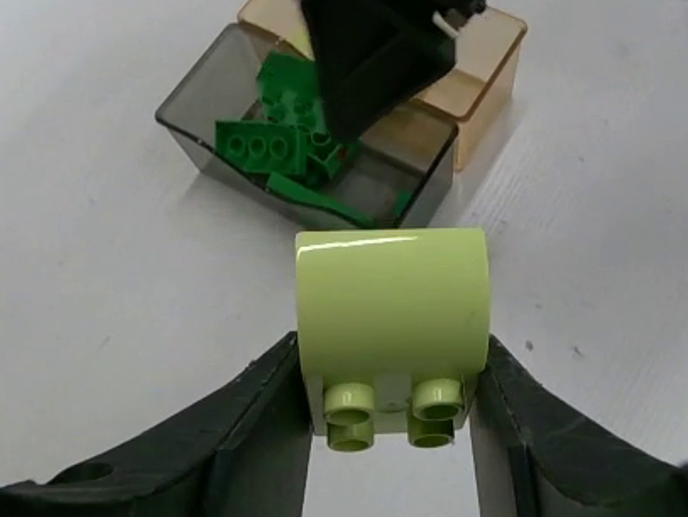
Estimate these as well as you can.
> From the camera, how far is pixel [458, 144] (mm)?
Estimated at 376 mm.
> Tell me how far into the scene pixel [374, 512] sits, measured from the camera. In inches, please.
I'd estimate 13.8 in.
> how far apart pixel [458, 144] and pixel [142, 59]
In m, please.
It's about 0.253 m.
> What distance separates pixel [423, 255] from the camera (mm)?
114 mm.
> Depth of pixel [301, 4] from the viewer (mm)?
Roughly 259 mm from the viewpoint.
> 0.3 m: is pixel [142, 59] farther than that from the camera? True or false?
true
